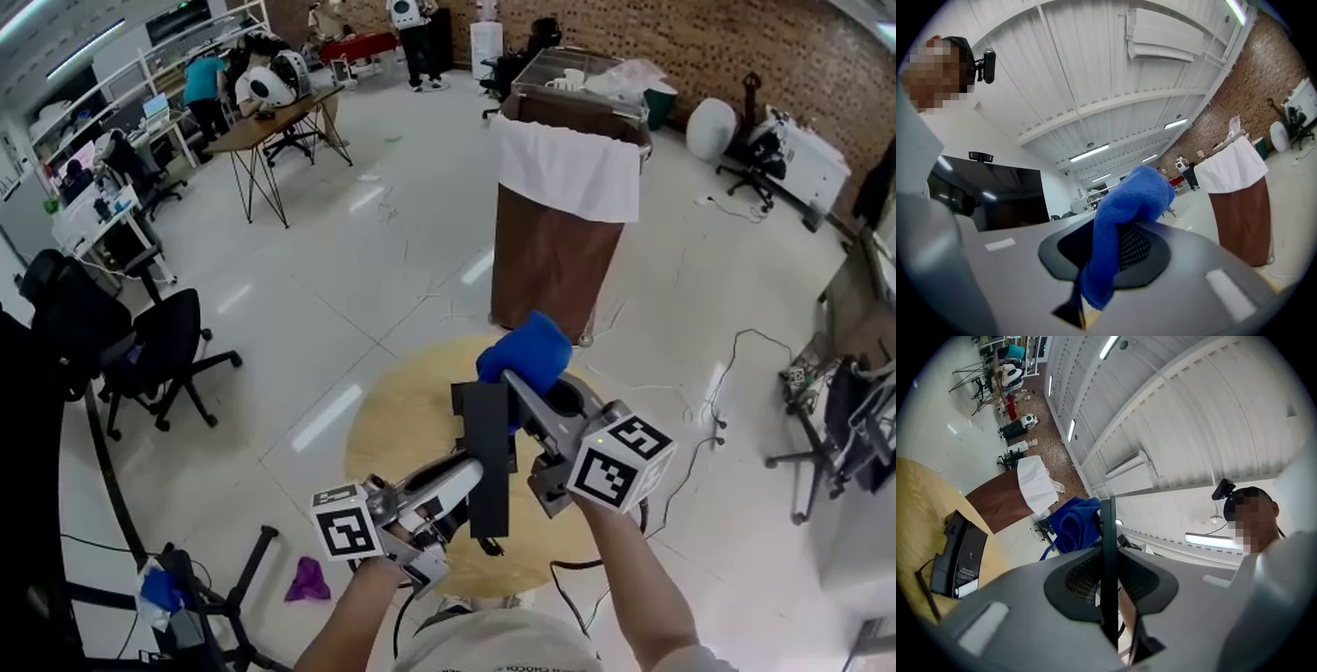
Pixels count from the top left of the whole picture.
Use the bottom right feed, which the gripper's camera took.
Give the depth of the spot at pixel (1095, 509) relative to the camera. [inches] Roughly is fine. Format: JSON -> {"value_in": 7}
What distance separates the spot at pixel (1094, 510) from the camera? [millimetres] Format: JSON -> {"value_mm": 176}
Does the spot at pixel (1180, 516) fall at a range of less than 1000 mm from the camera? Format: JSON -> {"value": false}
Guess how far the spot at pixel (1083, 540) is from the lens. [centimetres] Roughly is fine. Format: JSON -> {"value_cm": 14}
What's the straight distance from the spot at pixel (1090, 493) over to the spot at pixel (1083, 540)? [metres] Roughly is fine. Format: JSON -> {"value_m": 4.52}
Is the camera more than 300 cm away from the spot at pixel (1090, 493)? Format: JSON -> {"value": true}
